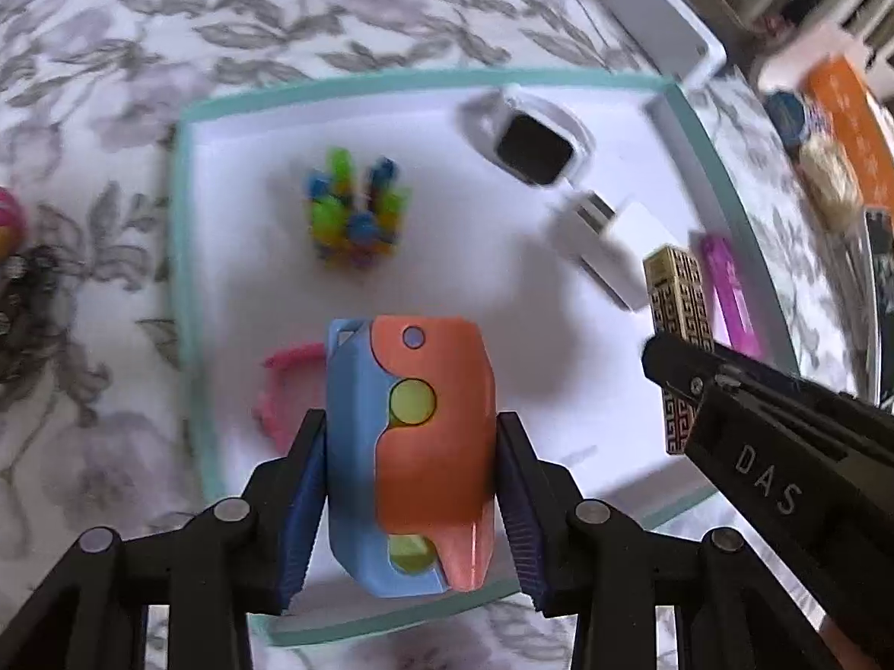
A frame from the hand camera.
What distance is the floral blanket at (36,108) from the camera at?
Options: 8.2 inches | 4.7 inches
8.2 inches

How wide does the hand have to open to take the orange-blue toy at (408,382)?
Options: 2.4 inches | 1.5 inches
1.5 inches

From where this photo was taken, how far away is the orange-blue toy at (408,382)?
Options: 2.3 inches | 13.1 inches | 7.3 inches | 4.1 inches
4.1 inches

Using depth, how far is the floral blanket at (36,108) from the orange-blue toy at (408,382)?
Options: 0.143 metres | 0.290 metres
0.290 metres

